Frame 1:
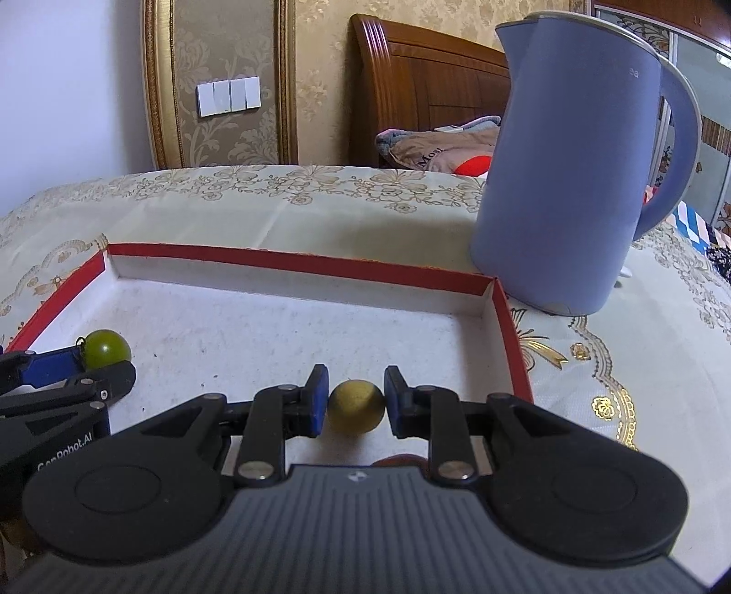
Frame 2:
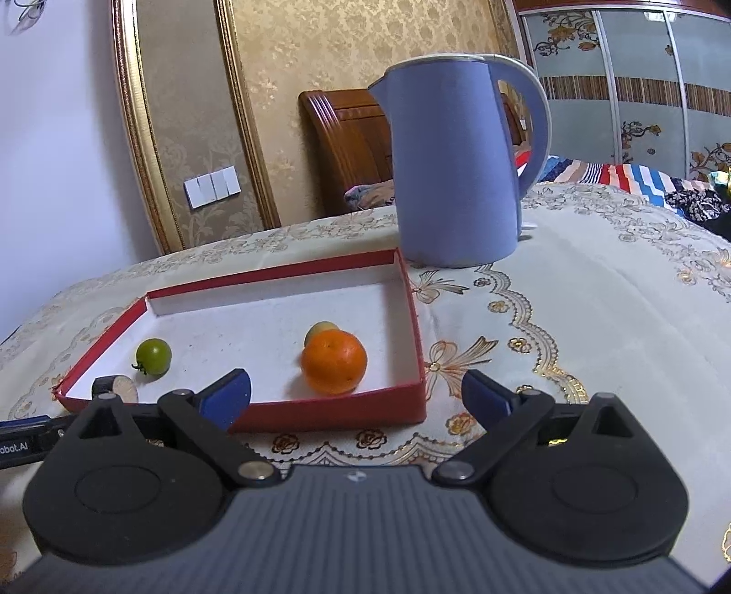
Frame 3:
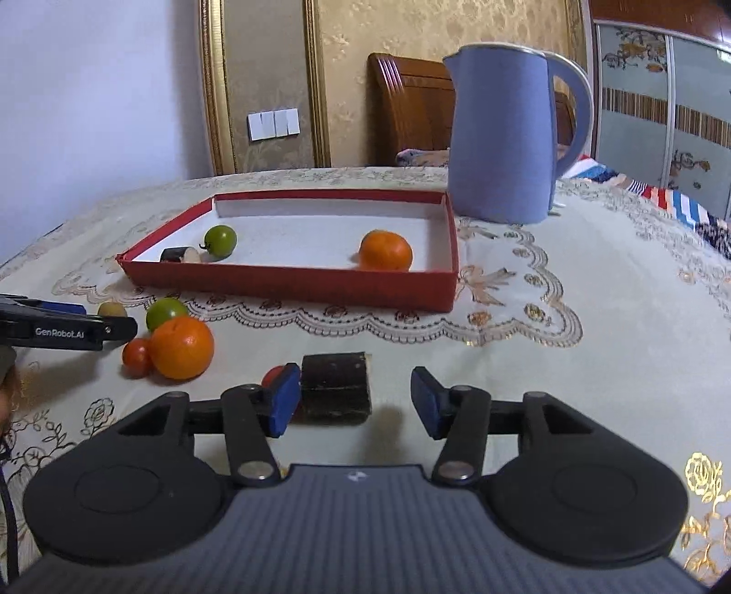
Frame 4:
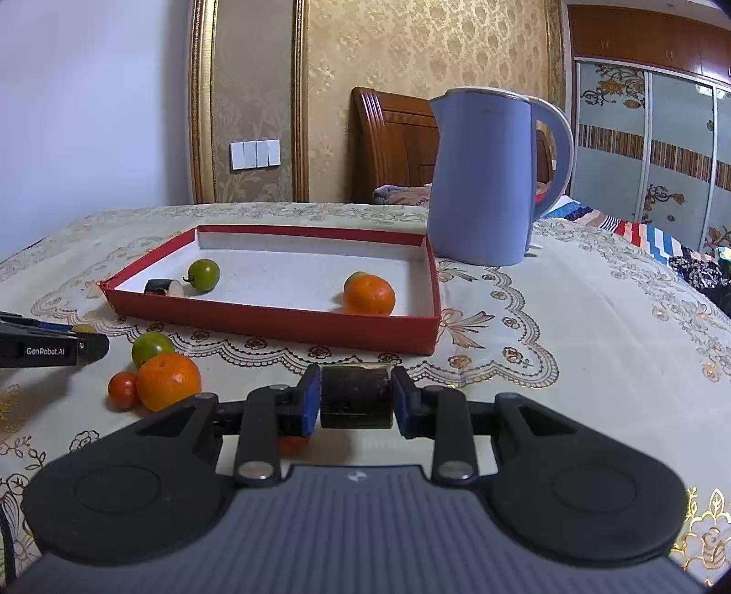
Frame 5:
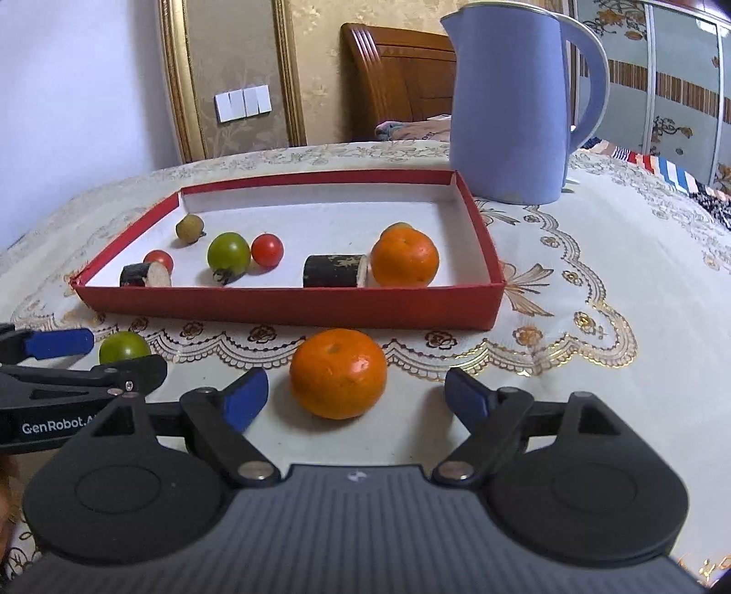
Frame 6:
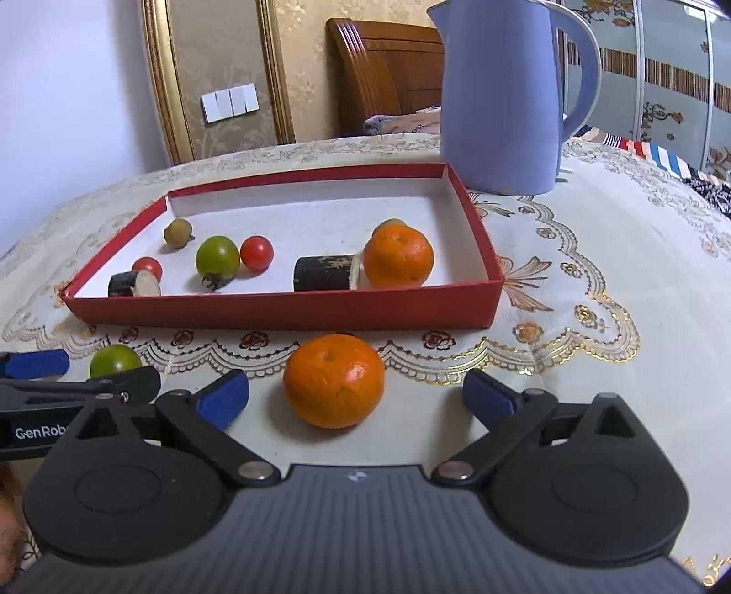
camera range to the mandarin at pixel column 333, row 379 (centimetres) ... 13.2
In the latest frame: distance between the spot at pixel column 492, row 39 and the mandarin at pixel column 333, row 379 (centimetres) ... 34.8
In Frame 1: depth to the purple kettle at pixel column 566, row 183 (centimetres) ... 20.1
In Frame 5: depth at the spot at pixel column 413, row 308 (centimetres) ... 18.2
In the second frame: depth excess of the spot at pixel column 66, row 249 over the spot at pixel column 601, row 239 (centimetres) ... 40.8
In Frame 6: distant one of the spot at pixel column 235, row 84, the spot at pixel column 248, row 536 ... spot at pixel column 235, row 84
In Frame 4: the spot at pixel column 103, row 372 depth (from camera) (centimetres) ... 21.5
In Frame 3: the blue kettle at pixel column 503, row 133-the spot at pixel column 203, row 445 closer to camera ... spot at pixel column 203, row 445
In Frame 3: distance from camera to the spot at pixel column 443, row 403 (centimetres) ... 9.1
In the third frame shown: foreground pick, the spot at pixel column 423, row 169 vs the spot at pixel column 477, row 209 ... spot at pixel column 477, row 209
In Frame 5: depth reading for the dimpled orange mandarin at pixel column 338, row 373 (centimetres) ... 13.8
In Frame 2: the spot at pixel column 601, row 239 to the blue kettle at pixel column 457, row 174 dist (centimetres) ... 21.8
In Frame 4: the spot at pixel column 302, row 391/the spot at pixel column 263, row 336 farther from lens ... spot at pixel column 263, row 336
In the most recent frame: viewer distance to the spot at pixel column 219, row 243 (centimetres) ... 23.2
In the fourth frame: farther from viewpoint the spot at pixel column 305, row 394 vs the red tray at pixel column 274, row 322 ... red tray at pixel column 274, row 322
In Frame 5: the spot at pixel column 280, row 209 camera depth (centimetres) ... 35.0
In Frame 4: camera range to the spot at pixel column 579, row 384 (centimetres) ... 21.2
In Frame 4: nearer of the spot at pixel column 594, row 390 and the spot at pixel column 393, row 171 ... spot at pixel column 594, row 390
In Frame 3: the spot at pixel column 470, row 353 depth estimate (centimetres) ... 20.5
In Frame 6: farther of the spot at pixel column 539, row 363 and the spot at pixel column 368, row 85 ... spot at pixel column 368, row 85
